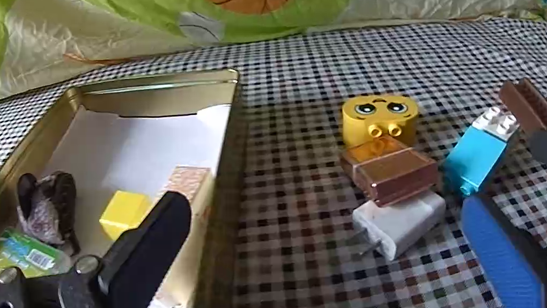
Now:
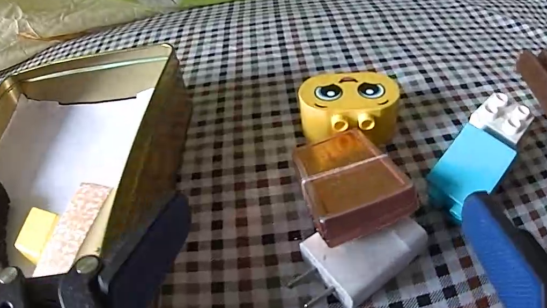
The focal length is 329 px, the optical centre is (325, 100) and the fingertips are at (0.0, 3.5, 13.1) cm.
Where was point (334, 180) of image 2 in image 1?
[377, 163]
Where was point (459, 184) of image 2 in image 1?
[467, 166]
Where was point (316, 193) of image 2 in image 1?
[366, 171]
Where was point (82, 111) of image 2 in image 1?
[144, 123]
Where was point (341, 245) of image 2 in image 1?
[386, 205]
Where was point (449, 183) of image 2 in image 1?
[459, 166]
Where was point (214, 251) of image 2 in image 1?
[281, 225]
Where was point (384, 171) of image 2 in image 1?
[414, 156]
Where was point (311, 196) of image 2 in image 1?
[363, 173]
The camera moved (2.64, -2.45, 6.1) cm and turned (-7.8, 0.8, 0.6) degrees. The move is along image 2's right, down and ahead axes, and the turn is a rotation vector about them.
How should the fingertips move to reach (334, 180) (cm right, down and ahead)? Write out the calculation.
Match in image 1: (377, 163)
Lens distortion: small
Corrected for the turn = (377, 163) rotated by (7.8, -0.8, -0.6) degrees = (372, 117)
Shift in y = 117 − 180 = -63 px
Pixels from centre = 117 − 100 = 17 px
Depth = (focal length × move down − pixels from centre × move ahead) / shift = (329 × (-2.45) − 17 × 6.1) / (-63) = (-806.05 − 103.7) / (-63) = -909.75 / (-63) = 14.4 cm
Right of the camera = (x − centre x) × depth / focal length = (334 − 325) × 14.4 / 329 = 0.4 cm
Down from the camera = (y − centre y) × depth / focal length = (180 − 100) × 14.4 / 329 = 3.5 cm
Offset = (right, down, depth) − fingertips = (0.4, 3.5, 14.4) − (0.0, 3.5, 13.1) = (0.4, 0.0, 1.3) cm
Between the fingers? maybe
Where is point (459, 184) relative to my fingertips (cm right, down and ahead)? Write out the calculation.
Match in image 1: (467, 166)
Lens distortion: significant, but it mostly cancels in the depth
Corrected for the turn = (467, 166) rotated by (7.8, -0.8, -0.6) degrees = (460, 119)
Shift in y = 119 − 184 = -65 px
Pixels from centre = 119 − 100 = 19 px
Depth = (focal length × move down − pixels from centre × move ahead) / shift = (329 × (-2.45) − 19 × 6.1) / (-65) = (-806.05 − 115.9) / (-65) = -921.95 / (-65) = 14.2 cm
Right of the camera ≈ 6.3 cm
Down from the camera ≈ 3.9 cm
Offset = (right, down, depth) − fingertips = (6.3, 3.9, 14.2) − (0.0, 3.5, 13.1) = (6.3, 0.4, 1.1) cm
Between the fingers? no
